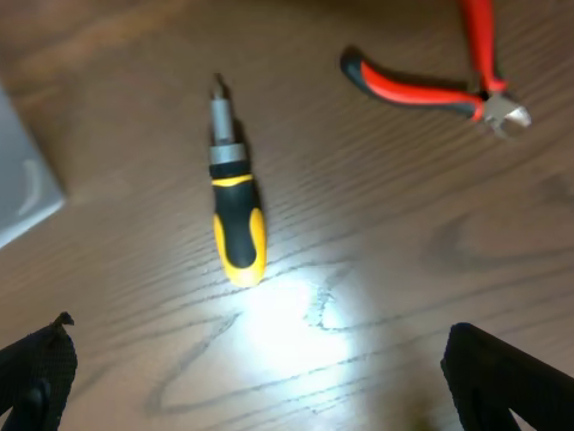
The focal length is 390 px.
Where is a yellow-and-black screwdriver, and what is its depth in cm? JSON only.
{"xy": [233, 205], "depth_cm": 21.7}
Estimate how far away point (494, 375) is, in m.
0.08
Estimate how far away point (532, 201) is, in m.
0.23
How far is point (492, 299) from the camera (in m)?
0.25
